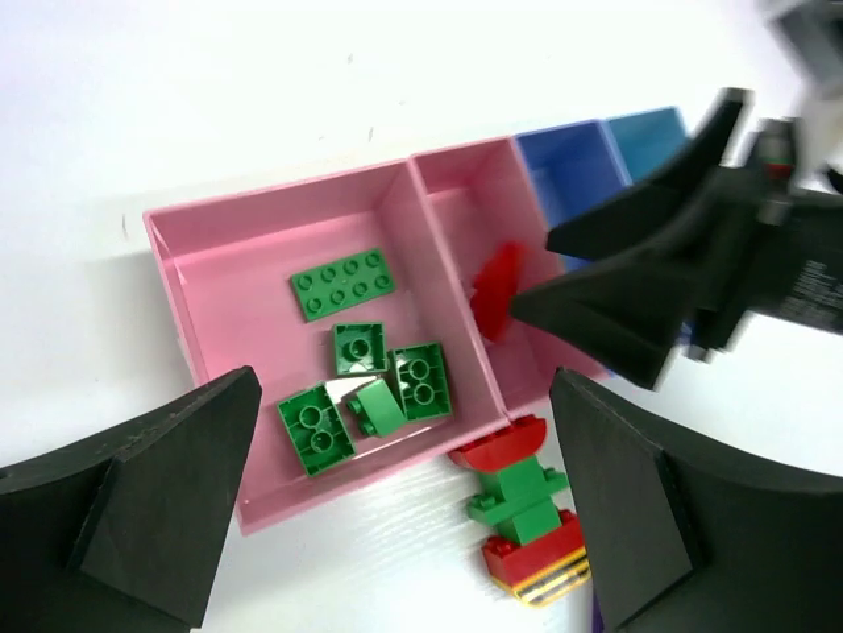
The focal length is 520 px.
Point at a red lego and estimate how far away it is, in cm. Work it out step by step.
Position in the image: (516, 442)
Edge pixels: (464, 466), (546, 426)
Apparent size = sqrt((546 - 464)^2 + (466 - 426)^2) = 91 px
True size ≈ 6.2 cm
Depth = focal length * true size / apparent size = 520 * 6.2 / 91 = 35.4 cm
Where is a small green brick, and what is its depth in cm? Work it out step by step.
Position in the image: (320, 438)
Edge pixels: (299, 393), (333, 466)
Apparent size = sqrt((333 - 299)^2 + (466 - 393)^2) = 81 px
True size ≈ 4.8 cm
Depth = focal length * true size / apparent size = 520 * 4.8 / 81 = 30.8 cm
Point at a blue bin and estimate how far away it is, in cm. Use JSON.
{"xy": [572, 158], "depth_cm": 39.0}
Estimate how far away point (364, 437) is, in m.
0.331
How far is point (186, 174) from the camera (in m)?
0.337
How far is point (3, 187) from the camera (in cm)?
30.3
